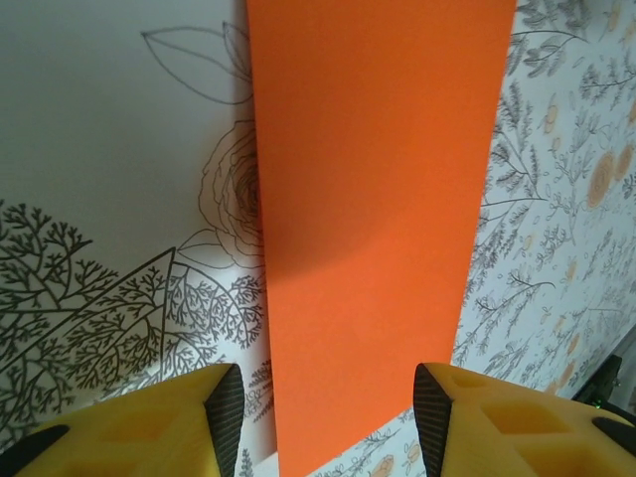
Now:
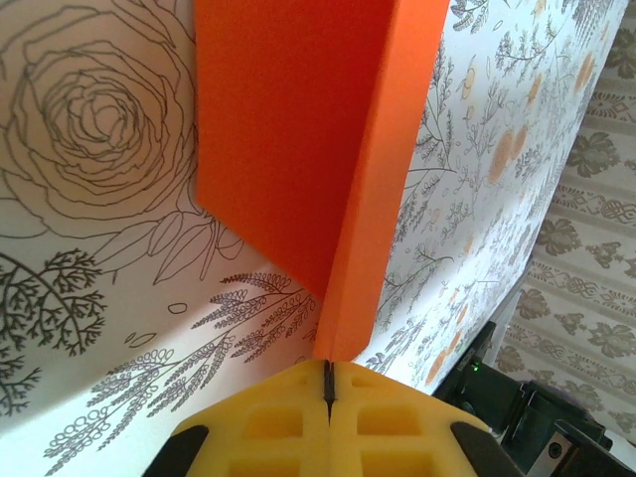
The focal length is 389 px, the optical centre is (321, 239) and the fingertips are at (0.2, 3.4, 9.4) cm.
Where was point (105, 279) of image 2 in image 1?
[262, 297]
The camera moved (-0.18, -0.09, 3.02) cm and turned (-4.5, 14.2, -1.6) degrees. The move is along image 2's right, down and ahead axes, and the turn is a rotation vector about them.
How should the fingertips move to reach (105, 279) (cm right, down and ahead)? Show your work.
Same point in image 1: (262, 297)
Lens distortion: small
Corrected for the turn = (262, 297) rotated by (4.5, -14.2, 1.6) degrees = (157, 266)
Parallax in x = 157 - 105 = 52 px
Pixels from centre = 157 - 321 = -164 px
Depth = (focal length · move right - pixels from centre · move ahead) / parallax = (389 · (-0.18) - (-164) · 3.02) / 52 = (-70.02 - (-495.28)) / 52 = 425.26 / 52 = 8.2 cm
Right of the camera = (x - centre x) · depth / focal length = (105 - 321) · 8.2 / 389 = -4.6 cm
Down from the camera = (y - centre y) · depth / focal length = (279 - 239) · 8.2 / 389 = 0.8 cm
Offset = (right, down, depth) - fingertips = (-4.6, 0.8, 8.2) - (0.2, 3.4, 9.4) = (-4.8, -2.6, -1.2) cm
Between the fingers? no
